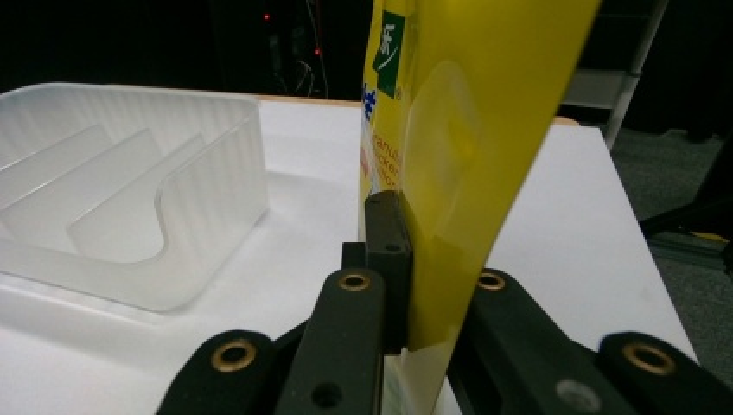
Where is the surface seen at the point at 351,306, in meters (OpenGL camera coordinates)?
(-0.002, -0.017, -0.066)

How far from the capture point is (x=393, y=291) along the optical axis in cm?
8.3

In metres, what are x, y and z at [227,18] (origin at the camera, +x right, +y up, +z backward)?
(-0.501, 0.695, -1.360)

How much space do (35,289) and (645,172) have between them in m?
1.942

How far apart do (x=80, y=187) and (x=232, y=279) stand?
5.12 inches

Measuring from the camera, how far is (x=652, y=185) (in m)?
1.487

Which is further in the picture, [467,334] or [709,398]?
[467,334]

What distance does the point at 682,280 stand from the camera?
3.611ft

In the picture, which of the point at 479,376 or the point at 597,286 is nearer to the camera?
the point at 479,376

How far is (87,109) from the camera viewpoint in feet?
1.074

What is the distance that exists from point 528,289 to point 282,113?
36.6 cm

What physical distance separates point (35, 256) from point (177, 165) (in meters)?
0.101

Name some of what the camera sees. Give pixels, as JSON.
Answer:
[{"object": "yellow pouch", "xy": [465, 130]}]

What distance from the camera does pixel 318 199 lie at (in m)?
0.326

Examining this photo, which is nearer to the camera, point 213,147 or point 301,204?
point 213,147

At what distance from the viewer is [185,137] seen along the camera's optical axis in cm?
30.8

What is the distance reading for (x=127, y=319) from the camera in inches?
9.12

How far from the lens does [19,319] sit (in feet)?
0.770
